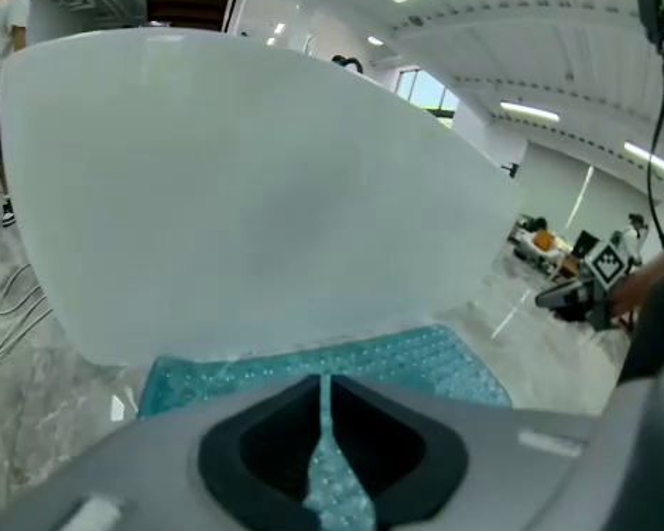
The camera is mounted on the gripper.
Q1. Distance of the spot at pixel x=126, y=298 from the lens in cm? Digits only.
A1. 26.0

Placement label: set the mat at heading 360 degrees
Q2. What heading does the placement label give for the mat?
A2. 360 degrees

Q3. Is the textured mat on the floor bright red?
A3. No, the mat is teal.

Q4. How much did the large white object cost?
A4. The photo can't show its price.

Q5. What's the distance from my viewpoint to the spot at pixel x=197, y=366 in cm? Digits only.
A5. 34.0

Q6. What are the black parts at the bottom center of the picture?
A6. Gripper jaws

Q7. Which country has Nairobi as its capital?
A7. Kenya

